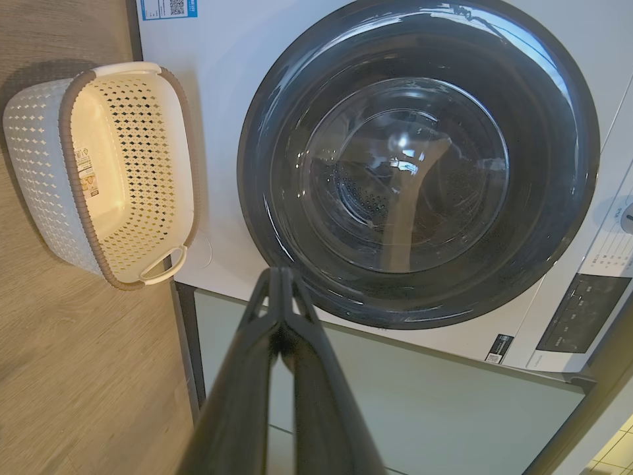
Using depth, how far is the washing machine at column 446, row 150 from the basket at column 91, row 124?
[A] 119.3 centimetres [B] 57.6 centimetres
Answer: B
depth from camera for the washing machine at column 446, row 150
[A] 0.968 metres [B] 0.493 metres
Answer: B
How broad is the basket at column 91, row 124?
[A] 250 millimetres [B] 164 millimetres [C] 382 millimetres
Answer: A
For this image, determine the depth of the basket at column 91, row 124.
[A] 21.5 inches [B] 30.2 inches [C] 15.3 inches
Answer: A
